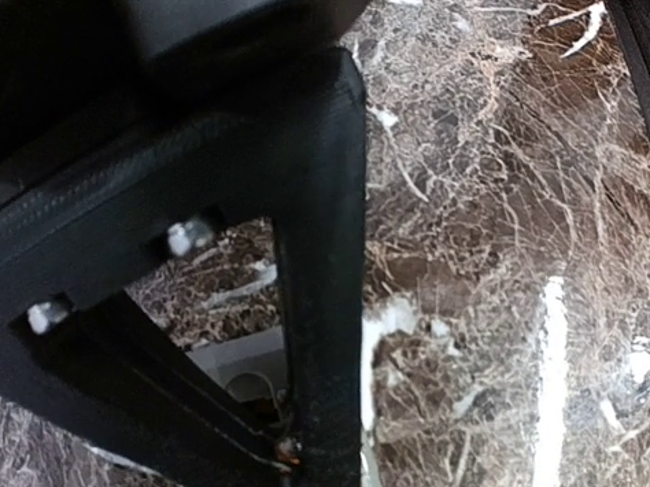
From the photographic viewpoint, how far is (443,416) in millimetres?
117

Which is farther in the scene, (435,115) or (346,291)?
(435,115)

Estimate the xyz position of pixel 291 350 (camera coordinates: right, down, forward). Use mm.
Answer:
(-5, 15, 64)

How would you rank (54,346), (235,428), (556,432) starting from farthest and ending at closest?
(556,432), (235,428), (54,346)

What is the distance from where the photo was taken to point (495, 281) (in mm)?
132

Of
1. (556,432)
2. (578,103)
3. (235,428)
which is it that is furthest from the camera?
(578,103)

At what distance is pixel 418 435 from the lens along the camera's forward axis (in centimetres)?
11.6

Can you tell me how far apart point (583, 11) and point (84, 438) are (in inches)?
9.59

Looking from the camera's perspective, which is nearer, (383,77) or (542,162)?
(542,162)

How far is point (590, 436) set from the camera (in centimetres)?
10.7

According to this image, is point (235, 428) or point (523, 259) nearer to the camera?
point (235, 428)

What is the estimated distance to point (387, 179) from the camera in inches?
6.05

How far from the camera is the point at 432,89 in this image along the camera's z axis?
0.169 metres

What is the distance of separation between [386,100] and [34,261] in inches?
5.79

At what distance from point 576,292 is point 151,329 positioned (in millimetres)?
116

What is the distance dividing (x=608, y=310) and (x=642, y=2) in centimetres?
17.5

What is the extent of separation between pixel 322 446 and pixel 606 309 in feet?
0.328

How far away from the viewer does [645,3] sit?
0.182 meters

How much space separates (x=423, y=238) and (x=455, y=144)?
3.8 cm

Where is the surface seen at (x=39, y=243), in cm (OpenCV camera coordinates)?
(-3.0, 0.0, 4.4)

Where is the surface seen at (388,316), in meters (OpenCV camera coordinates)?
(0.018, 0.021, 0.133)

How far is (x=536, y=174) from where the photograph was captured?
146 mm

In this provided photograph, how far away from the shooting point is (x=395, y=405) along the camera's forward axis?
121 mm
